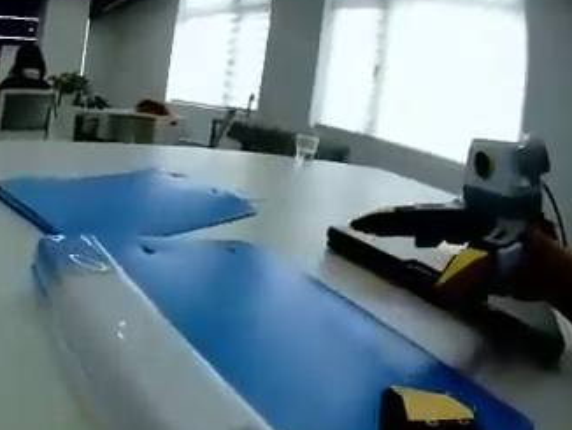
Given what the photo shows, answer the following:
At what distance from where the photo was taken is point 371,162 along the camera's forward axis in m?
2.860

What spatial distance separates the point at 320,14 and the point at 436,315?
3.277m

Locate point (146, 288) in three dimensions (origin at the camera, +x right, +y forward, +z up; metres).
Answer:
(-0.084, 0.211, -0.045)

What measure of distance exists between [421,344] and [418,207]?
0.454 feet

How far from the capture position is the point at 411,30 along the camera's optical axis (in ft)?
8.145

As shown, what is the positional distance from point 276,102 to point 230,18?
135.7cm

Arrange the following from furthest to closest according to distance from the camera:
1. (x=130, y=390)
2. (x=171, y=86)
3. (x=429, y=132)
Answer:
(x=171, y=86), (x=429, y=132), (x=130, y=390)

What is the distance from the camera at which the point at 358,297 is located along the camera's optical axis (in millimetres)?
368

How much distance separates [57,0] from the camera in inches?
184.11

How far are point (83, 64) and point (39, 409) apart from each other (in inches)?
285.05

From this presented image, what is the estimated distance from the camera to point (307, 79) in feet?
10.576

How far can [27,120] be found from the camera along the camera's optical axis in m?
2.043

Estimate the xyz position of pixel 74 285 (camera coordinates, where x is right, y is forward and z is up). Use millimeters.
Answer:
(-118, 182, -41)

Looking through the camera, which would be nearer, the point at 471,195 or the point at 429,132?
the point at 471,195

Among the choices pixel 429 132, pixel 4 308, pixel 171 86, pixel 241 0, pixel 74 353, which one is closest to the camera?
pixel 74 353

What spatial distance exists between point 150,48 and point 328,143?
379.8 centimetres

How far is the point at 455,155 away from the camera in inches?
93.76

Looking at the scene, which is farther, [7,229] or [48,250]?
[7,229]

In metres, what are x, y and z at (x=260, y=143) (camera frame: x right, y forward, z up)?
(-0.212, 3.253, 0.634)

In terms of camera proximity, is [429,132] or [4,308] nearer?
[4,308]

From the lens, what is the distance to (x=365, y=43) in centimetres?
277.9

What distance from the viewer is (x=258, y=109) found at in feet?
12.113

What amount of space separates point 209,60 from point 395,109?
8.403ft
